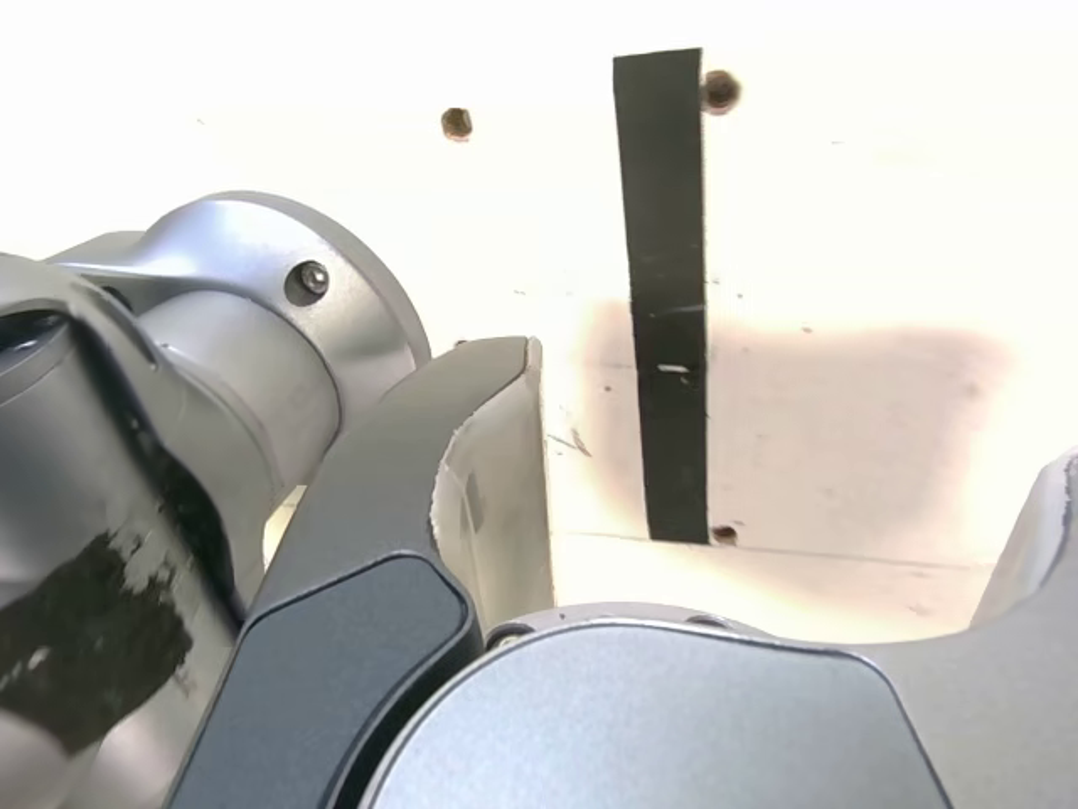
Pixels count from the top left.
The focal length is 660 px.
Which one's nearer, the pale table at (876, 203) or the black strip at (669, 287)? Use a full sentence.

Of the black strip at (669, 287) and the pale table at (876, 203), the one nearer the lens is the pale table.

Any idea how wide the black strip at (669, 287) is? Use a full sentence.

Measured across, the black strip at (669, 287) comes to 0.8 inches.

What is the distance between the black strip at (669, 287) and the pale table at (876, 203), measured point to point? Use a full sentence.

The black strip at (669, 287) and the pale table at (876, 203) sit about 2.0 inches from each other.

